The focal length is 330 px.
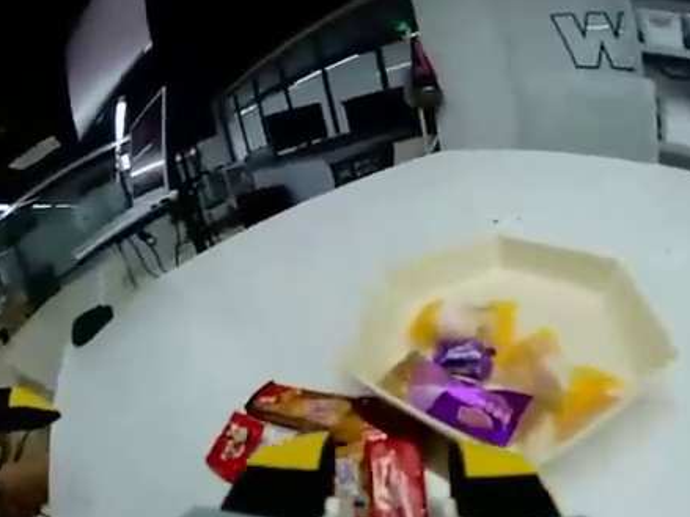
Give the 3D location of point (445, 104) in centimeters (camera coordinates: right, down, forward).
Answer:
(73.8, -121.3, 227.6)

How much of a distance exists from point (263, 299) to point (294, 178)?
215.1cm

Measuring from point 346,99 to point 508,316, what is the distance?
3.769m

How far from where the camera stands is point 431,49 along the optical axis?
6.987 feet

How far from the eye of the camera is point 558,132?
1864 mm

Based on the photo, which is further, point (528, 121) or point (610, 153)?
point (528, 121)

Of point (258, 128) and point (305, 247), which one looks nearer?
point (305, 247)

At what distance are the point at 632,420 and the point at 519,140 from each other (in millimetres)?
2494

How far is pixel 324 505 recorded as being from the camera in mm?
62

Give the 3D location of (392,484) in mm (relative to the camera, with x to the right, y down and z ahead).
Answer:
(18, 101, 122)

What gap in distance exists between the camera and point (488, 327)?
18.9cm

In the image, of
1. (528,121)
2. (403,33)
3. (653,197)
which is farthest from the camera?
(403,33)

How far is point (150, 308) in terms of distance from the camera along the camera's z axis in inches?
17.27

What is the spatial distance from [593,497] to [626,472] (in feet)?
0.078

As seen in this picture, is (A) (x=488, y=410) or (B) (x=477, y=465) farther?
(A) (x=488, y=410)

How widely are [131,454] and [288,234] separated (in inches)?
16.95

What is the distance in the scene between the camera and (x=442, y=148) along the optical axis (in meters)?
2.487

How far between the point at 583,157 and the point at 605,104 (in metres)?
1.577

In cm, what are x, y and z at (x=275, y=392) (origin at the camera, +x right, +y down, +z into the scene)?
(-4.7, 8.6, 20.1)

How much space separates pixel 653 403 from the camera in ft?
0.372

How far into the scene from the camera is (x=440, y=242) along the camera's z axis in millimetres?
384

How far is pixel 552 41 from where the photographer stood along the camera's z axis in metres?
1.621

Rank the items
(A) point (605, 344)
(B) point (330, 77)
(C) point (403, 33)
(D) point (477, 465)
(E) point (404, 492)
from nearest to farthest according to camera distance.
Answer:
(D) point (477, 465) → (E) point (404, 492) → (A) point (605, 344) → (C) point (403, 33) → (B) point (330, 77)
